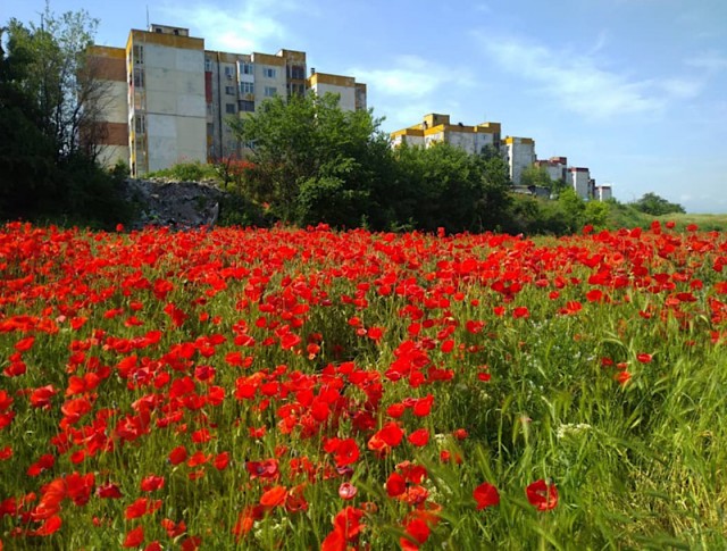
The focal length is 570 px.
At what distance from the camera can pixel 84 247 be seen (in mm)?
6352

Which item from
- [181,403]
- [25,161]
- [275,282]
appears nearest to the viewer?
[181,403]

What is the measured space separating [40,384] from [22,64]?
18.5 metres

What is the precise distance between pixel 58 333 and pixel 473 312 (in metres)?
2.58

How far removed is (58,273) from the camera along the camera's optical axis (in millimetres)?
5242

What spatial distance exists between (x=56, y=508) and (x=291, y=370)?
65.0 inches

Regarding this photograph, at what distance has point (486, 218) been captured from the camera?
27.6 meters

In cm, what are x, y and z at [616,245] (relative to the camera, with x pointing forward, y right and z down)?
(497, 221, -26)

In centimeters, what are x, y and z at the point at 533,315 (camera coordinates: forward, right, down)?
(383, 115, 27)

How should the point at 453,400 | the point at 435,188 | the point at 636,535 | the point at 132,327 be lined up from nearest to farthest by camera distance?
1. the point at 636,535
2. the point at 453,400
3. the point at 132,327
4. the point at 435,188

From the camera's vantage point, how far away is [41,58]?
21469 millimetres

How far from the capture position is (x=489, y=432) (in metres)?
2.72

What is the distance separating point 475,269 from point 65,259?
3.99m

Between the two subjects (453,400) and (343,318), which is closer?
(453,400)

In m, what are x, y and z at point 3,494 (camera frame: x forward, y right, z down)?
(2.11, -1.33, 0.81)

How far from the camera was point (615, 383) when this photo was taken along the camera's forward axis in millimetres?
2959

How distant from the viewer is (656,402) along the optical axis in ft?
9.55

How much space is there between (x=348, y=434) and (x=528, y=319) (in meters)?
1.91

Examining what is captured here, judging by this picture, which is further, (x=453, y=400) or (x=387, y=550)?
(x=453, y=400)

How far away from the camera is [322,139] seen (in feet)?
68.4

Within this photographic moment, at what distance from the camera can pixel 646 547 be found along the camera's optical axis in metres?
1.52

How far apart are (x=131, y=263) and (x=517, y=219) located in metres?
27.1
